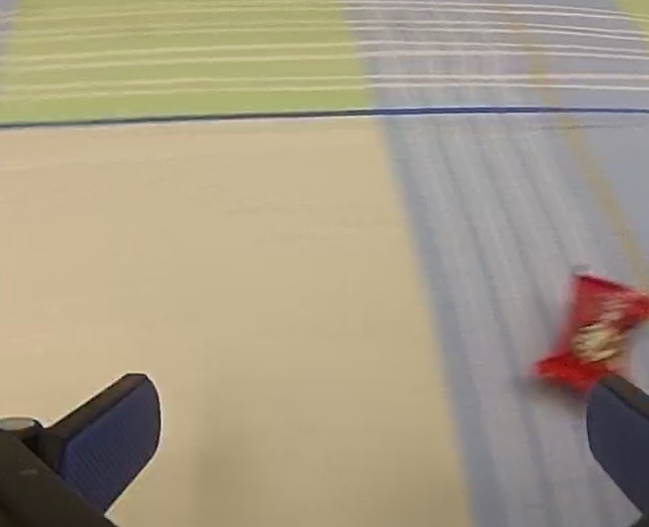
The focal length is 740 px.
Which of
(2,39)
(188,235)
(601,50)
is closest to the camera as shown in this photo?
(188,235)

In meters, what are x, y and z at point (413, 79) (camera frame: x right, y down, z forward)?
(0.035, -0.074, 0.292)

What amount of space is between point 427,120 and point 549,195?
5.5cm

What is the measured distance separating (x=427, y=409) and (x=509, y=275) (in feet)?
0.19

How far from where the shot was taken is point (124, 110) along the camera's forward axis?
0.880 ft

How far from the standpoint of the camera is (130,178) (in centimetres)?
24.5

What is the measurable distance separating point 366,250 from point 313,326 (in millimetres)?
34

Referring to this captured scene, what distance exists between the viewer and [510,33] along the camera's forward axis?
32.1cm

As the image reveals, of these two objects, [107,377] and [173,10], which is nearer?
[107,377]

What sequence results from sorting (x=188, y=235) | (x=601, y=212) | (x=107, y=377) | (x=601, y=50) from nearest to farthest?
1. (x=107, y=377)
2. (x=188, y=235)
3. (x=601, y=212)
4. (x=601, y=50)

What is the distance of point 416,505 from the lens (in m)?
0.18

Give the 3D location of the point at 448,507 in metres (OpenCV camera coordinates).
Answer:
(0.030, 0.062, 0.179)

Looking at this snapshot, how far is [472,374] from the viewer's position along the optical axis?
0.676 ft

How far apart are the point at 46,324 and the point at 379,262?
0.336 feet

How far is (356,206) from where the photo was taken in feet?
0.80

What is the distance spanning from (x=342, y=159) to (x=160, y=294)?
3.25 inches

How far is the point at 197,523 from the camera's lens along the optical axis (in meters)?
0.17

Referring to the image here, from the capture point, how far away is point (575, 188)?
257 millimetres

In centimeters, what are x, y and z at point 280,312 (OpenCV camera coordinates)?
(-1.3, 1.4, 21.6)

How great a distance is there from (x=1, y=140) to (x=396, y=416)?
0.17 m

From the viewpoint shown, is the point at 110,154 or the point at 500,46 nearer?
the point at 110,154

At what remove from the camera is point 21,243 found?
0.22 meters

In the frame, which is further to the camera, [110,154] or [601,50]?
[601,50]
